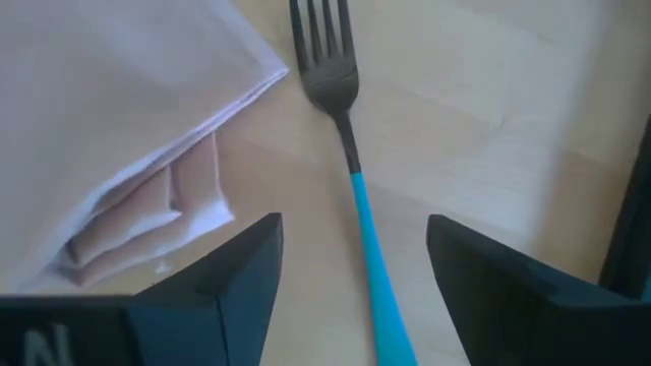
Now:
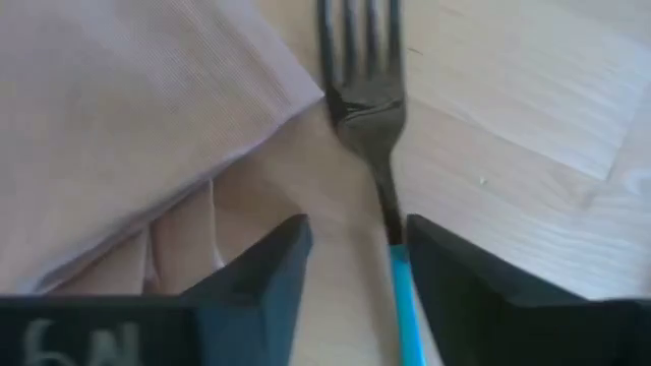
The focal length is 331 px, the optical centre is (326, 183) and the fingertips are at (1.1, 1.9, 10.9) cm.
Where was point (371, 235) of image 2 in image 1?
[338, 169]
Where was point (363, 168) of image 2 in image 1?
[330, 123]
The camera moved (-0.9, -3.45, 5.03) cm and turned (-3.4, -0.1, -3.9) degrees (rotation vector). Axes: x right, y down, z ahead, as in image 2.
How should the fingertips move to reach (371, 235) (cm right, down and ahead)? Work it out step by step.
In image 1: (338, 169)
Lens distortion: small
Corrected for the turn = (338, 169) rotated by (3.4, 0.1, 3.9) degrees = (340, 150)
Parallax in y = 150 - 235 = -85 px
Pixels from centre = 150 - 183 = -33 px
Depth = (focal length * move down - pixels from centre * move ahead) / parallax = (331 * (-3.45) - (-33) * 5.03) / (-85) = (-1141.95 - (-165.99)) / (-85) = -975.96 / (-85) = 11.5 cm
Right of the camera = (x - centre x) * depth / focal length = (371 - 326) * 11.5 / 331 = 1.6 cm
Down from the camera = (y - centre y) * depth / focal length = (235 - 183) * 11.5 / 331 = 1.8 cm
Offset = (right, down, depth) - fingertips = (1.6, 1.8, 11.5) - (1.1, 1.9, 10.9) = (0.5, -0.1, 0.6) cm
Between the fingers? maybe
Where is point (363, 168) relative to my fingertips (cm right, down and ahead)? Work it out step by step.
In image 1: (330, 123)
Lens distortion: small
Corrected for the turn = (330, 123) rotated by (3.4, 0.1, 3.9) degrees = (335, 103)
Parallax in y = 103 - 168 = -65 px
Pixels from centre = 103 - 183 = -80 px
Depth = (focal length * move down - pixels from centre * move ahead) / parallax = (331 * (-3.45) - (-80) * 5.03) / (-65) = (-1141.95 - (-402.4)) / (-65) = -739.55 / (-65) = 11.4 cm
Right of the camera = (x - centre x) * depth / focal length = (363 - 326) * 11.4 / 331 = 1.3 cm
Down from the camera = (y - centre y) * depth / focal length = (168 - 183) * 11.4 / 331 = -0.5 cm
Offset = (right, down, depth) - fingertips = (1.3, -0.5, 11.4) - (1.1, 1.9, 10.9) = (0.2, -2.4, 0.5) cm
Between the fingers? no
